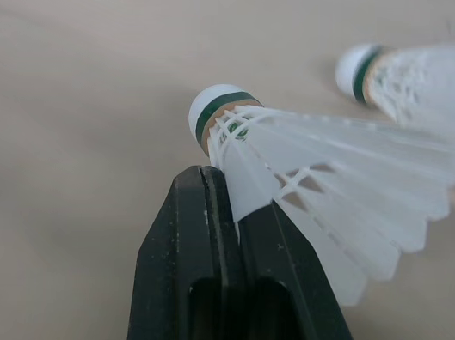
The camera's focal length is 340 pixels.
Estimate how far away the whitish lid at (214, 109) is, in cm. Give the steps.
Physical span ≈ 2.2 cm
Opposite edges: (190, 127), (242, 90)
Apparent span = √((242 − 190)² + (127 − 90)²) = 64 px
Distance from the camera = focal length × physical span / apparent span = 340 × 2.2 / 64 = 11.7 cm
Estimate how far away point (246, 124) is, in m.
0.10
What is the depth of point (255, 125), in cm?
10.6
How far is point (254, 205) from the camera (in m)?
0.07
